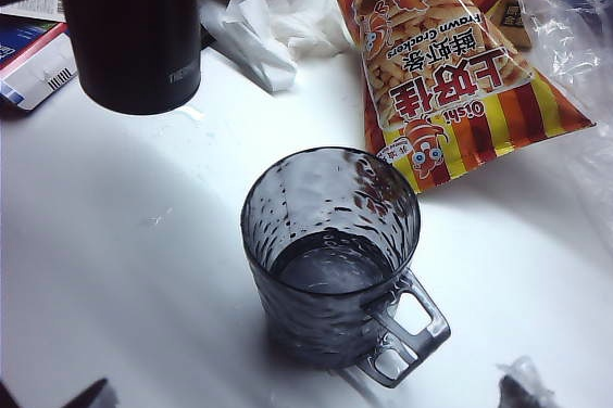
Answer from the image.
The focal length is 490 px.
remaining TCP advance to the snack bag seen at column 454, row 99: 24 centimeters
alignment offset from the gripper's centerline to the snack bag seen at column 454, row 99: 7 centimeters to the right and 4 centimeters down
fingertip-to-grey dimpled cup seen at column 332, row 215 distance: 18 centimeters
